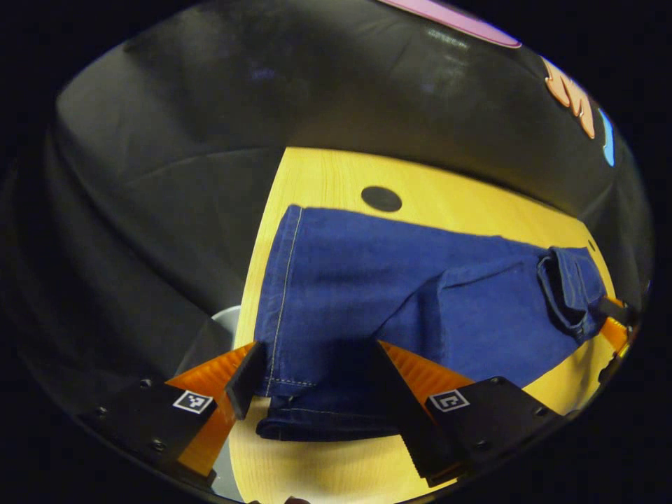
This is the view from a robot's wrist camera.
Measured from the camera, the closer of pixel (479, 136) and pixel (295, 411) is pixel (295, 411).
